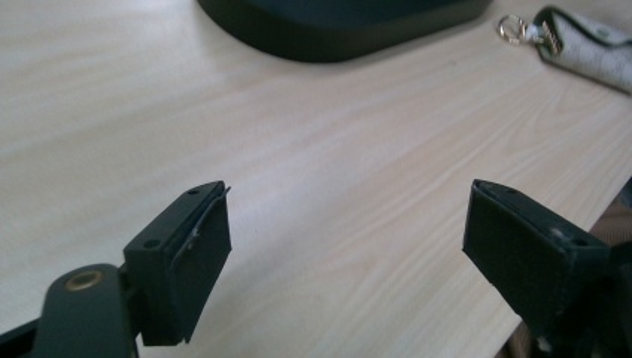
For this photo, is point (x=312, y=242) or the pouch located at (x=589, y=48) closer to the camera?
Point (x=312, y=242).
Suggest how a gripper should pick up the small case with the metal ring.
Close the jaws gently across the narrow width of its body, keeping clear of the metal ring.
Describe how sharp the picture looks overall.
Somewhat soft and blurry.
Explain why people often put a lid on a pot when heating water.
A lid traps heat and steam, so the water boils sooner and uses less energy.
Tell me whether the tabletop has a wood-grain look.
Yes, it has a pale wood grain.
